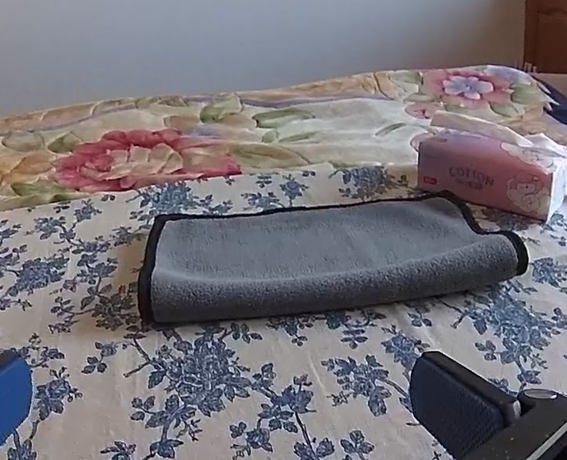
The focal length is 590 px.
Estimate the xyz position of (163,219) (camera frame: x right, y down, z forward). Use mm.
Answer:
(-109, -9, 533)

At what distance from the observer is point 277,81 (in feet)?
5.873

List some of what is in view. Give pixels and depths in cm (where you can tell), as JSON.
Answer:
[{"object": "blue-flowered cloth", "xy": [219, 385], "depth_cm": 34.3}, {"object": "grey towel", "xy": [329, 260]}, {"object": "pink tissue box", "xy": [496, 174], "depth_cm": 56.6}]

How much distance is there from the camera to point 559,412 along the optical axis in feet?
0.296

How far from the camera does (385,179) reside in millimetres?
663

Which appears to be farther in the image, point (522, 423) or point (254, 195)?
point (254, 195)

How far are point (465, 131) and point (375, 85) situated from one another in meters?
0.515

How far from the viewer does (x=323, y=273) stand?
430mm

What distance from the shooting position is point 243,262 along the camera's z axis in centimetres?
46.9

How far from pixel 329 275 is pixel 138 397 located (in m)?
0.162

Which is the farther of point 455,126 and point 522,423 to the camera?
point 455,126

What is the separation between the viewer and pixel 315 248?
49.0 cm

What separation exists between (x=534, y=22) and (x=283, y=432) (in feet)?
6.273

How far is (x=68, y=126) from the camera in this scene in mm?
926

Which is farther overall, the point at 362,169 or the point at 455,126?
the point at 362,169

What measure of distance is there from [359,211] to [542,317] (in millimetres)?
215

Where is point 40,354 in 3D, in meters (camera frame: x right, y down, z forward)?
(-0.161, 0.084, 0.366)

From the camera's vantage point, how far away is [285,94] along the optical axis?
101.9 centimetres
